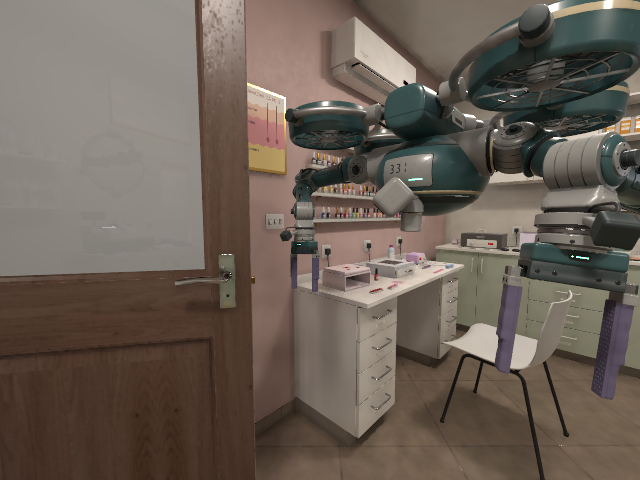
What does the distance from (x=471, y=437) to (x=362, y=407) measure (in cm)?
65.3

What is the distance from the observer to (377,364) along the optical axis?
1.446 m

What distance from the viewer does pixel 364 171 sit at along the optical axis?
2.725 feet

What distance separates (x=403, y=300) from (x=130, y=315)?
1980mm

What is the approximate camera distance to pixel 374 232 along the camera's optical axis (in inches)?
87.41

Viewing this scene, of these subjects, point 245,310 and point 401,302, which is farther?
point 401,302

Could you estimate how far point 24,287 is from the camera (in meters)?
0.670

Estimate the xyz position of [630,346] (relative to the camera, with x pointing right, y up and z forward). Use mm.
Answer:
(2231, -765, 1989)

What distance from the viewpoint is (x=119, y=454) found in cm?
75.0

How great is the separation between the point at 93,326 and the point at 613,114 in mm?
1322

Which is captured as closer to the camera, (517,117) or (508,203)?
(517,117)

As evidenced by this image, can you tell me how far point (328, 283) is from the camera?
1559mm

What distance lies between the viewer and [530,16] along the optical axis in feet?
1.209

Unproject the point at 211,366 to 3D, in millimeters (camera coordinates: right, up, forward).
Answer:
(-305, -356, 779)

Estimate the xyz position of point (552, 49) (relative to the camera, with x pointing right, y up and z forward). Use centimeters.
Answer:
(32.4, 26.5, 38.5)

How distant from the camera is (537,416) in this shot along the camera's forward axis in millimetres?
1635

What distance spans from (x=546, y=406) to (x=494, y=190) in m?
2.056

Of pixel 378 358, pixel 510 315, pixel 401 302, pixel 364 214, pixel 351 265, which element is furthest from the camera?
pixel 401 302

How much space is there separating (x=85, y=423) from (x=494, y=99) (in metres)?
1.236

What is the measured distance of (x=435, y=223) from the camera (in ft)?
10.200

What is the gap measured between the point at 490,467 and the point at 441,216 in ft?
7.952

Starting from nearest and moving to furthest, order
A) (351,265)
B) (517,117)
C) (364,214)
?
(517,117) < (351,265) < (364,214)

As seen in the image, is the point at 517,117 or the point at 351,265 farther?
the point at 351,265
